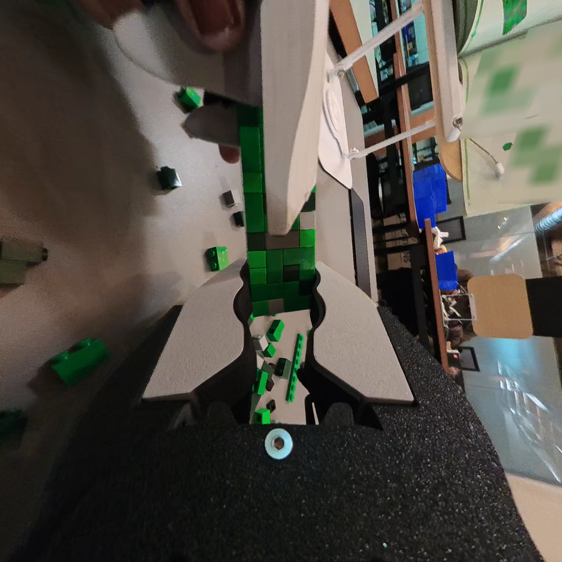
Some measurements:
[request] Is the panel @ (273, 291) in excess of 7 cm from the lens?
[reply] Yes.
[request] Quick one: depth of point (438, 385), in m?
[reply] Approximately 0.065 m.
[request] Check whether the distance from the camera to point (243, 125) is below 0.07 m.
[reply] No.
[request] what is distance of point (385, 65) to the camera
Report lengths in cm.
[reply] Approximately 238.0 cm.
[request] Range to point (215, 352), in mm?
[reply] Approximately 74 mm.
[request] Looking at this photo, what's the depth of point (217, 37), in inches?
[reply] Approximately 2.4 in.
